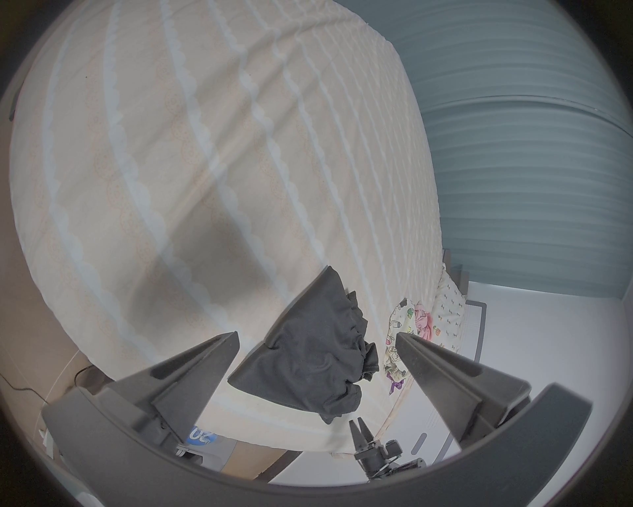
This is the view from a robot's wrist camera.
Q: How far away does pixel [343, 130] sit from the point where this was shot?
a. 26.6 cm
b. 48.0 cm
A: a.
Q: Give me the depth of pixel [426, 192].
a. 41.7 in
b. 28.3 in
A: b.
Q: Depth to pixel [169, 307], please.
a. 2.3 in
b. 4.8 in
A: b.
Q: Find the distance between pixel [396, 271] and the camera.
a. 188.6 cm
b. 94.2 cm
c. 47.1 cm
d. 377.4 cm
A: c.
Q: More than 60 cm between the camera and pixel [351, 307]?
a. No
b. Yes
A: a.
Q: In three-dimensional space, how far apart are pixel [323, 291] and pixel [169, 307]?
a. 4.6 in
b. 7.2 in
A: b.
